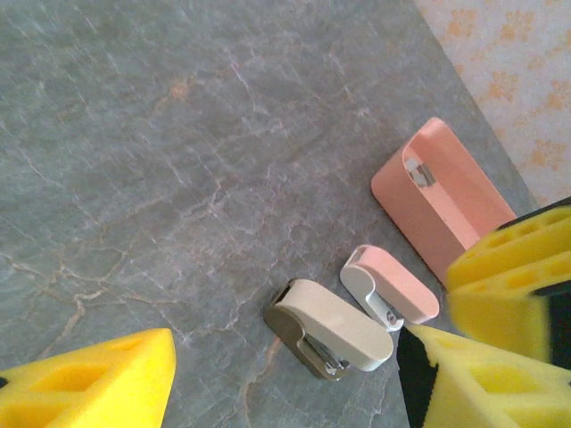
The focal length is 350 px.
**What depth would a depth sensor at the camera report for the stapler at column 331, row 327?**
Approx. 185 mm

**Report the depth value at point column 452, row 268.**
Approx. 164 mm

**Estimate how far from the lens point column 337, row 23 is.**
Approx. 426 mm

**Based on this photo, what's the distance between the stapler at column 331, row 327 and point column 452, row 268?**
Approx. 67 mm

